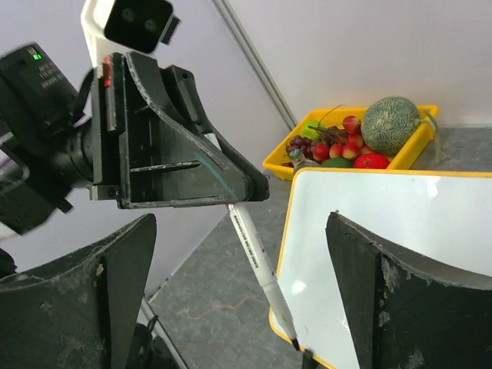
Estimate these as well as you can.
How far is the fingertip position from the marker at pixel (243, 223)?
About 14 millimeters.
